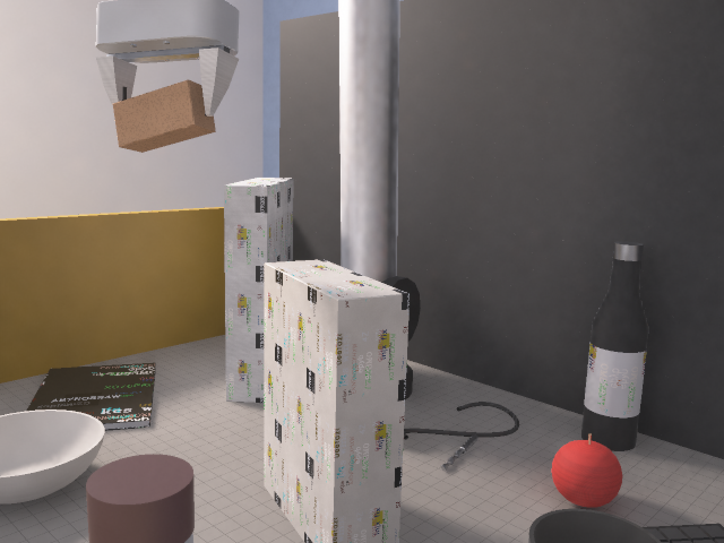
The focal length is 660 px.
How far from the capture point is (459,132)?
0.92m

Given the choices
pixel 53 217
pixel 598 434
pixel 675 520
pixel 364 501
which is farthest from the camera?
pixel 53 217

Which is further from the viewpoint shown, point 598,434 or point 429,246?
point 429,246

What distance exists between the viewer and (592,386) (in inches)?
29.45

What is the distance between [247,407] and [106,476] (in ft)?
2.14

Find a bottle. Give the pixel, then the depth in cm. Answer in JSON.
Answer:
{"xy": [617, 355], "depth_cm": 72.2}

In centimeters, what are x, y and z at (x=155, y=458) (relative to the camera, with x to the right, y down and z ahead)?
(-6.4, 5.8, 20.6)

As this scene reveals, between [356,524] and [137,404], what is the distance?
16.00 inches

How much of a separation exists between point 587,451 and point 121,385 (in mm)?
586

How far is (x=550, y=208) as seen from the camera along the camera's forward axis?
838 millimetres

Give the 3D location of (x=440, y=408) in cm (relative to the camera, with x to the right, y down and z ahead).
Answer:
(10.1, 17.6, 84.7)

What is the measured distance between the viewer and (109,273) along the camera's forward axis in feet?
3.20

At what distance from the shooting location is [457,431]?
2.520ft

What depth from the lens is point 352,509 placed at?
0.50 meters

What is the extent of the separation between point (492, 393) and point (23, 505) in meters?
0.58

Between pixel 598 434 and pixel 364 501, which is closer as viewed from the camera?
pixel 364 501

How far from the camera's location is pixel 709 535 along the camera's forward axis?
553 millimetres

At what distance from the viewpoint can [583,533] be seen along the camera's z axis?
0.47 m

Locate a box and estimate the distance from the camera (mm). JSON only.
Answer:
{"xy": [247, 253], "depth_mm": 813}
